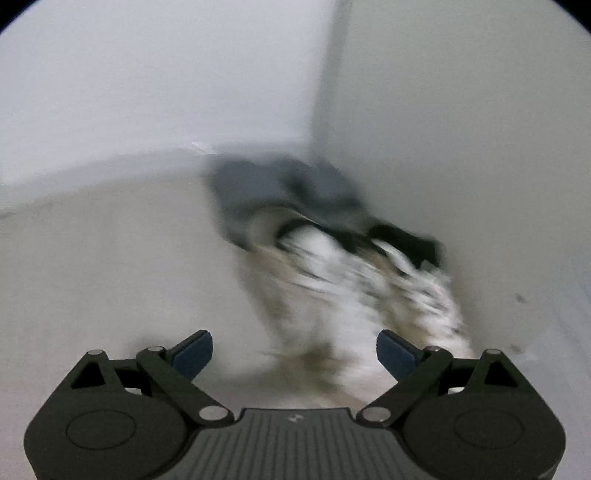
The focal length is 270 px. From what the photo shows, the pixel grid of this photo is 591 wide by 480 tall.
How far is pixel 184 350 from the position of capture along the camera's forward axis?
0.296ft

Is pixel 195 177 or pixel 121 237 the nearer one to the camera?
pixel 121 237

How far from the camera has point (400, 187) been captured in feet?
1.371

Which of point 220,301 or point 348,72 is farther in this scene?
point 348,72

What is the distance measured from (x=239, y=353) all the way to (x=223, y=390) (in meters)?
0.043

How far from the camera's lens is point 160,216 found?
39.4 centimetres

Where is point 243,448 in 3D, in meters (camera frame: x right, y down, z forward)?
(-0.011, 0.037, 0.042)

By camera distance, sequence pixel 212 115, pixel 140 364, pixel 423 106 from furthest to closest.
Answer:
pixel 212 115 > pixel 423 106 > pixel 140 364

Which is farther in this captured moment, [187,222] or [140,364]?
[187,222]

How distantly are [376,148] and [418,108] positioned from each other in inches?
4.66

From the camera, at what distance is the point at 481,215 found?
0.984ft

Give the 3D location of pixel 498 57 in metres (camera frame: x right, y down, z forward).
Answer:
(0.252, -0.251, 0.211)

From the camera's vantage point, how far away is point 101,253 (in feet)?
1.032

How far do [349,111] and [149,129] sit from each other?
0.389 meters

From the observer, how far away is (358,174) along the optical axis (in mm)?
510

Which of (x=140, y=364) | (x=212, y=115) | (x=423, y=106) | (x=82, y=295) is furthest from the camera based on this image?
(x=212, y=115)

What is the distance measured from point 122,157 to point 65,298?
0.301 m

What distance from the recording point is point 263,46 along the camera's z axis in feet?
1.315

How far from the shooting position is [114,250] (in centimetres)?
32.4

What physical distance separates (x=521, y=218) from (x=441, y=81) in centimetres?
21.9

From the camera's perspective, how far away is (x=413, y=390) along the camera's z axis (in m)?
0.061

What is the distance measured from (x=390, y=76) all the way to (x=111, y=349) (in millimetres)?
549

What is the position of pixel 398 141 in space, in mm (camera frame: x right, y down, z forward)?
(159, -183, 397)
